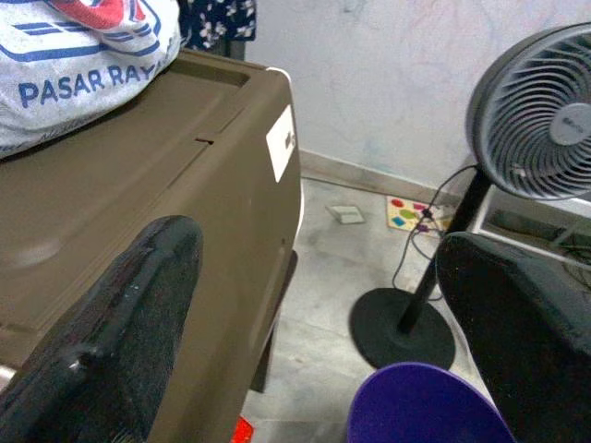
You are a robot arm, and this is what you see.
What is the distance between the camera and the surface at column 224, row 378? Give it in cm. Digits only.
27.3
Find the distance between the surface at column 224, row 378 and the surface at column 233, row 405. Give it in cm. Digits only.
3.4
How far away from the viewer does the surface at column 209, row 15 sit? Give it in cm. Digits only.
91.6
